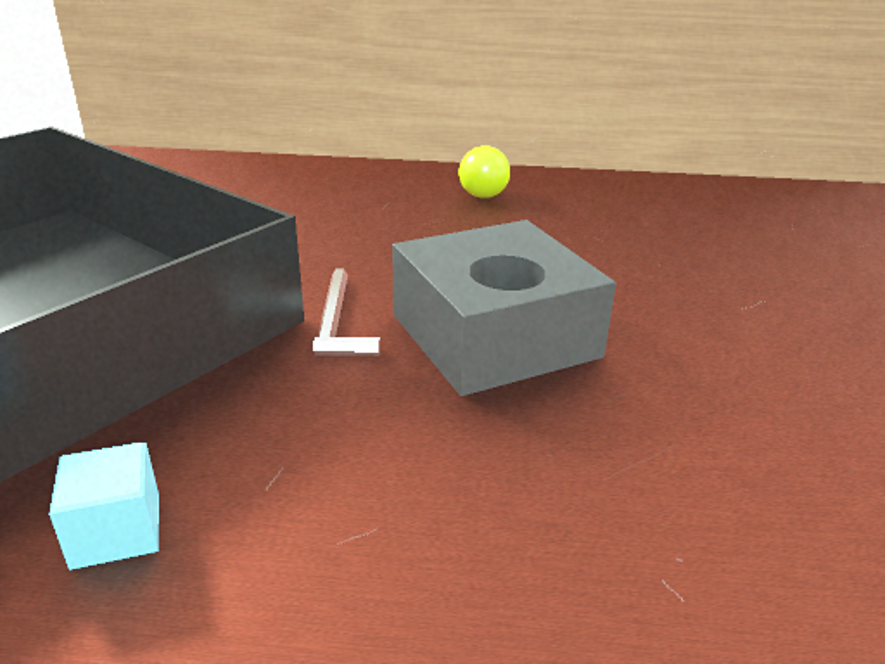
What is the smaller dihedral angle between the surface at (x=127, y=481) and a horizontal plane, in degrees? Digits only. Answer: 0
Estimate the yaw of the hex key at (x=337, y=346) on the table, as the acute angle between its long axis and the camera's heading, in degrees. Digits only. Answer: 2
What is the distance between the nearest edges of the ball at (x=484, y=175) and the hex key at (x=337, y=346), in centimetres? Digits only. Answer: 16
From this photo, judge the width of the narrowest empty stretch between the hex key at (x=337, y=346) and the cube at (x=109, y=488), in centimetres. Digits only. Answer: 11
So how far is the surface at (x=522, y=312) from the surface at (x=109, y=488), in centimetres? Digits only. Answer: 19
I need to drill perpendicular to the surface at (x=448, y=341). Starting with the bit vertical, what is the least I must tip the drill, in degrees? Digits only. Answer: 90
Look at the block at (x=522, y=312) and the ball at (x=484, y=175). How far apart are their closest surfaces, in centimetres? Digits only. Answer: 13
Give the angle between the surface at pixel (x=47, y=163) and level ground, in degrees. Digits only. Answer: 90
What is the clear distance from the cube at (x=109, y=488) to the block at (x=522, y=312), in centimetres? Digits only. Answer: 14
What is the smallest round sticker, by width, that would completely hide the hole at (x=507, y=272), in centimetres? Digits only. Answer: 4
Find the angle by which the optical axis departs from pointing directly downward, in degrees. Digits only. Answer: 58
